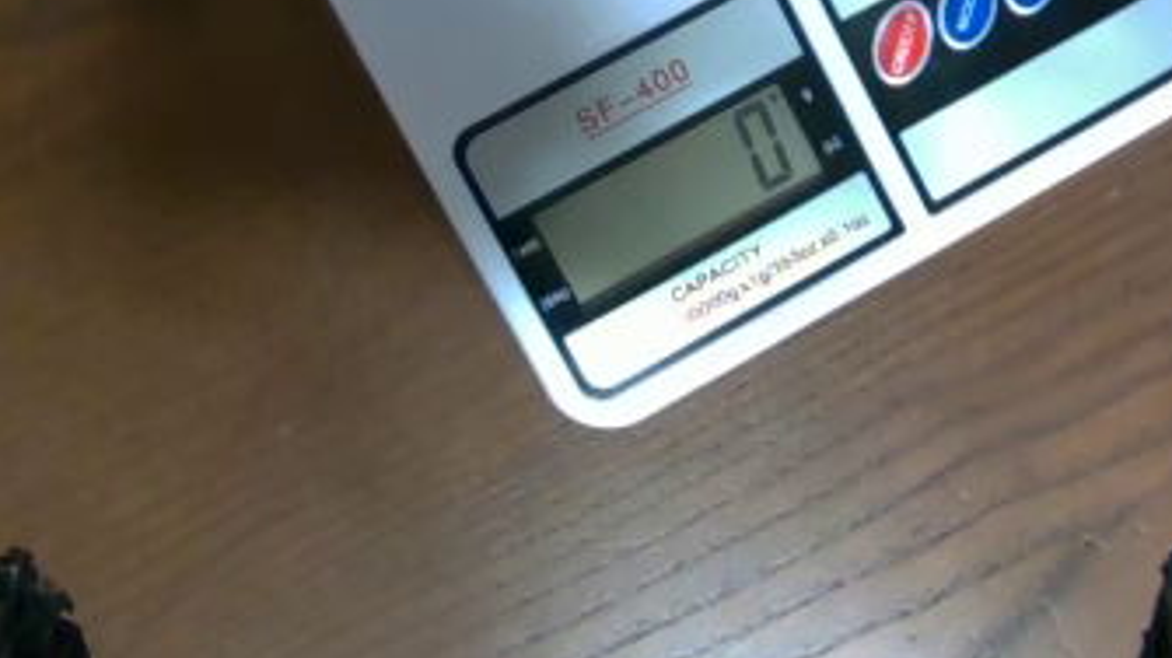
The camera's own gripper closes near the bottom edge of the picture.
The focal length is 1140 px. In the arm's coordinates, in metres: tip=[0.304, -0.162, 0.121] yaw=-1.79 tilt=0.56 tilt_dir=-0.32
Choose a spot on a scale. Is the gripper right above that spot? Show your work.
Scale: pixel (697, 134)
Spot straight below the gripper: (569, 474)
Error right in the picture: about 0.023 m
Error up in the picture: about 0.064 m
Picture right, in the arm's axes = (cos(yaw), sin(yaw)) = (cos(-1.79), sin(-1.79)) = (-0.217, -0.976)
Picture up, in the arm's axes = (-sin(yaw), cos(yaw)) = (0.976, -0.217)
Move = error right * picture right + error up * picture up = 0.023 * (-0.217, -0.976) + 0.064 * (0.976, -0.217) = (0.057, -0.036) m
Target = tip + move = (0.304, -0.162) + (0.057, -0.036) = (0.361, -0.198) m
Length of the move = sqrt(0.057^2 + (-0.036)^2) = 0.067 m
Lined up (within 0.02 m)? 0.067 >= 0.02, so no
